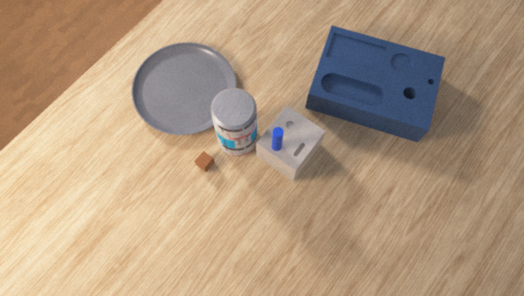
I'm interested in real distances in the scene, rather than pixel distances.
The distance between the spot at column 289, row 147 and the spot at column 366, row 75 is 18 cm.
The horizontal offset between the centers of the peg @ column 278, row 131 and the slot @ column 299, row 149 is 3 cm.
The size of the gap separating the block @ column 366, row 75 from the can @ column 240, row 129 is 10 cm.
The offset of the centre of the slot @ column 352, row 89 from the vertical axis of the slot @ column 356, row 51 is 7 cm.
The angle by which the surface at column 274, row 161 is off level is 90°.
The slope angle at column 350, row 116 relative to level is 90°.
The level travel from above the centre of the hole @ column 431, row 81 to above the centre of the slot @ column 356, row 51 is 13 cm.
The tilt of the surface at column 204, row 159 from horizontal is 0°.
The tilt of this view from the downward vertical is 20°.
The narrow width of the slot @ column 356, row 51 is 5 cm.
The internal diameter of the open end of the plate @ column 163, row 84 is 18 cm.
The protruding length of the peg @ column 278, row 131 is 6 cm.
